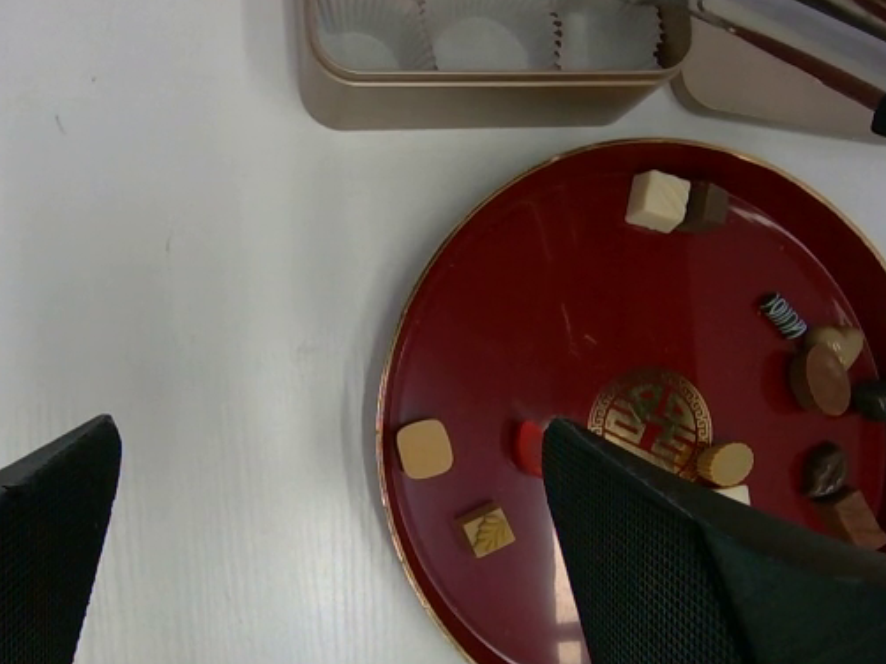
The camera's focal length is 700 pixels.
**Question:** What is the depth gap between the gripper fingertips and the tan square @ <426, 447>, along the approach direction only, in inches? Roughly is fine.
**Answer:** Approx. 4 in

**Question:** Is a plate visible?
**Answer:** Yes

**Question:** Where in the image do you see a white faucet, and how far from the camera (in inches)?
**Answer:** White faucet not found

